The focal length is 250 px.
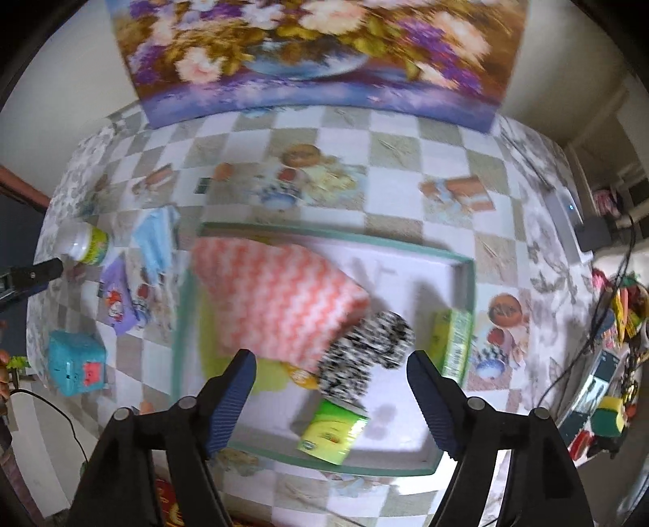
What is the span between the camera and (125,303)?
0.843 ft

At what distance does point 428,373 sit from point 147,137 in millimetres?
559

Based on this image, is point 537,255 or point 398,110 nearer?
point 537,255

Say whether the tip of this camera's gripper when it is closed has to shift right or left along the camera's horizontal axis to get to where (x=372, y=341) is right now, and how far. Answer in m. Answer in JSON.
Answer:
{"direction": "right", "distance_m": 0.035}

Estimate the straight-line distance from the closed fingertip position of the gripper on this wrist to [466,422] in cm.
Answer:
7.9

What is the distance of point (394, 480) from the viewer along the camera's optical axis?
217 millimetres

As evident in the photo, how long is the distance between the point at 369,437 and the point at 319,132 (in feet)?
1.227

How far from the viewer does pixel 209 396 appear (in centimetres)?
7.6

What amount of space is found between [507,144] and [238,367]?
0.449 m

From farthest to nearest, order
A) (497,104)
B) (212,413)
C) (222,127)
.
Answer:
(222,127) → (497,104) → (212,413)

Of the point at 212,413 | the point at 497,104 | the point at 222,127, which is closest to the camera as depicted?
the point at 212,413

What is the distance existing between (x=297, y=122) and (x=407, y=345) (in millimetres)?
315

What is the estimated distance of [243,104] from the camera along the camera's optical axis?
29.6 centimetres

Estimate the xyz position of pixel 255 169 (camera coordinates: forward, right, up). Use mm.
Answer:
(284, -93, 149)

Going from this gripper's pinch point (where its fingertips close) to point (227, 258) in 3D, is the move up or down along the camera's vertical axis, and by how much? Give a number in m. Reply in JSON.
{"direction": "up", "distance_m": 0.057}

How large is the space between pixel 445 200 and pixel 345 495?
1.220ft

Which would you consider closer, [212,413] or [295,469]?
[212,413]

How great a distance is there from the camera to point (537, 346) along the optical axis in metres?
0.228

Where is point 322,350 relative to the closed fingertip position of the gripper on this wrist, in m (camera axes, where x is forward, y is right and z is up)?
(0.080, -0.007, -0.019)

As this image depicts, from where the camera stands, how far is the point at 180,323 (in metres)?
0.251

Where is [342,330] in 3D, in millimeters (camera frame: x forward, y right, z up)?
(211, 12, -39)

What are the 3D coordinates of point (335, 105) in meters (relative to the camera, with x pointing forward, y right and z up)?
(0.292, 0.010, 0.261)

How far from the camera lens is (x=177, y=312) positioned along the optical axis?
10.32 inches

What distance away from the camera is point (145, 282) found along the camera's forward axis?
0.273 metres

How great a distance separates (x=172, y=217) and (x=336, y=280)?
9.85 inches

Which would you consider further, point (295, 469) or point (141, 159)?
point (141, 159)

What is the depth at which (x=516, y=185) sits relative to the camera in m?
0.260
